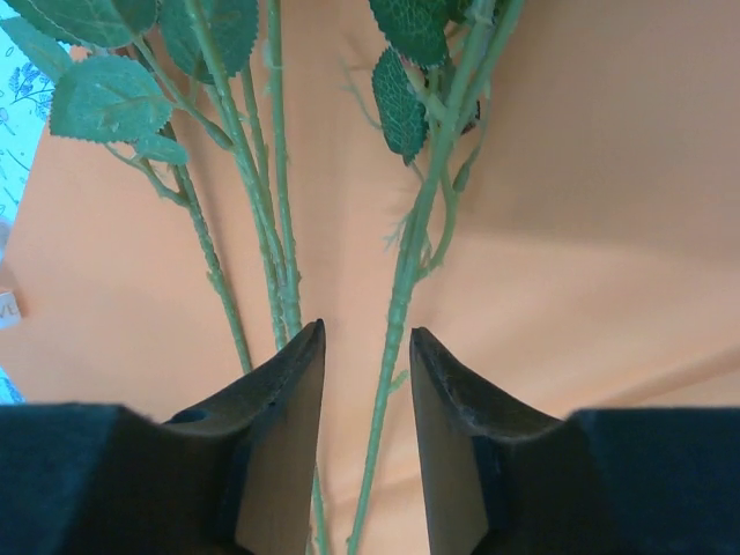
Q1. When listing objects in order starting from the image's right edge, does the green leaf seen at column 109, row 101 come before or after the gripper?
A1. after

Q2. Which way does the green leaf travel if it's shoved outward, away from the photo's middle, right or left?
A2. left

